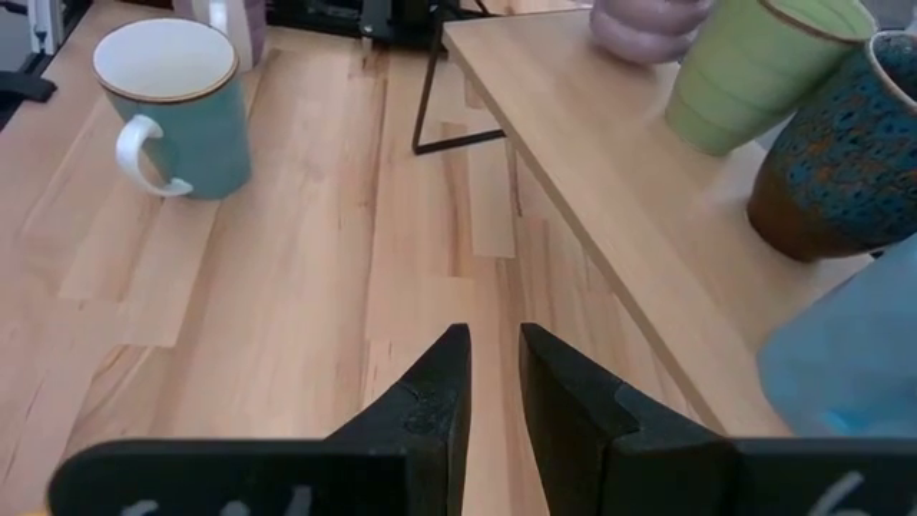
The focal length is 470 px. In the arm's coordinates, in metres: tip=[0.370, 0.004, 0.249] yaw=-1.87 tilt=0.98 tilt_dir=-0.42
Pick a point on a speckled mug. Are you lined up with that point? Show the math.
Speckled mug: pixel (833, 205)
Spot straight below the gripper: (400, 498)
Offset right in the image ≈ 0.210 m
Offset up in the image ≈ 0.122 m
Image right, in the arm's axes = (cos(yaw), sin(yaw)) = (cos(-1.87), sin(-1.87)) = (-0.295, -0.956)
Image up, in the arm's axes = (-sin(yaw), cos(yaw)) = (0.956, -0.295)
Move = offset right × image right + offset up × image up = 0.210 × (-0.295, -0.956) + 0.122 × (0.956, -0.295) = (0.055, -0.237) m
New position = tip + move = (0.370, 0.004) + (0.055, -0.237) = (0.425, -0.233) m
Distance to move = √(0.055² + (-0.237)²) = 0.243 m
Lined up (within 0.02 m)? 0.243 ≥ 0.02, so no
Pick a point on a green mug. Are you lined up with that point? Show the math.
Green mug: pixel (164, 59)
Spot straight below the gripper: (400, 498)
Offset right in the image ≈ -0.202 m
Offset up in the image ≈ 0.262 m
Image right, in the arm's axes = (cos(yaw), sin(yaw)) = (cos(-1.87), sin(-1.87)) = (-0.295, -0.956)
Image up, in the arm's axes = (-sin(yaw), cos(yaw)) = (0.956, -0.295)
Move = offset right × image right + offset up × image up = -0.202 × (-0.295, -0.956) + 0.262 × (0.956, -0.295) = (0.310, 0.116) m
New position = tip + move = (0.370, 0.004) + (0.310, 0.116) = (0.680, 0.120) m
Distance to move = √(0.310² + 0.116²) = 0.331 m
Lined up (within 0.02 m)? 0.331 ≥ 0.02, so no
